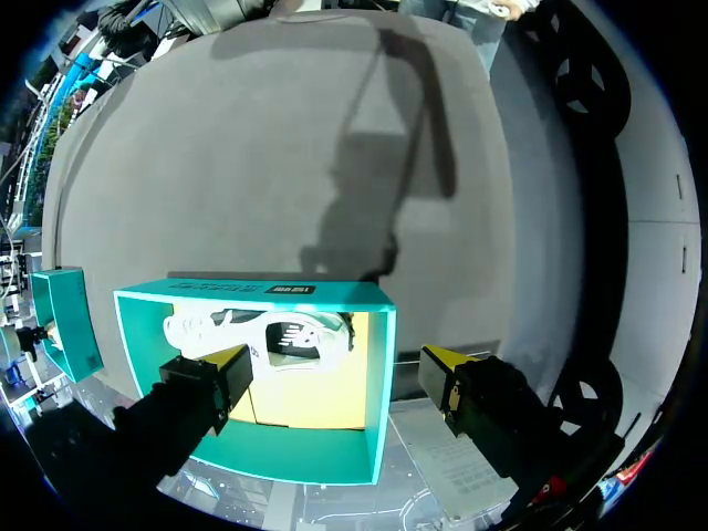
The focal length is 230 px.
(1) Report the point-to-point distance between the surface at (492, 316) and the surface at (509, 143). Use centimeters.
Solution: 34
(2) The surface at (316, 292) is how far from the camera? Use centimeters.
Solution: 26
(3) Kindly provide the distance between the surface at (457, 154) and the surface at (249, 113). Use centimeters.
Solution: 36
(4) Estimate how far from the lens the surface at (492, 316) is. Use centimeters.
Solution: 36
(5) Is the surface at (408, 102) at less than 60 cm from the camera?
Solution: yes
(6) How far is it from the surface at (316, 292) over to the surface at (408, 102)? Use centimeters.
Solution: 35
